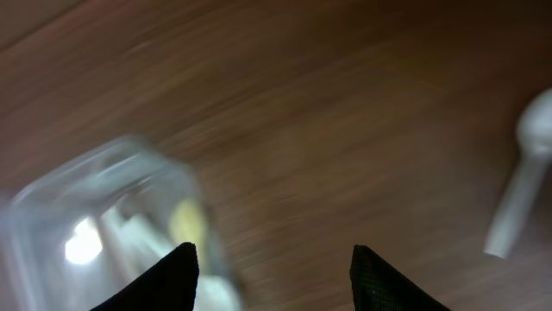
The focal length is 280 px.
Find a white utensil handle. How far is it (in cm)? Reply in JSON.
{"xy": [516, 203], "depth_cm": 26.7}
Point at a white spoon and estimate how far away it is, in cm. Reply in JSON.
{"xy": [536, 121], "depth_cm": 27.2}
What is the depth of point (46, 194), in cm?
34.7
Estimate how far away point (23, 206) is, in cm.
35.0
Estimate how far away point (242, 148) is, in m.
0.316
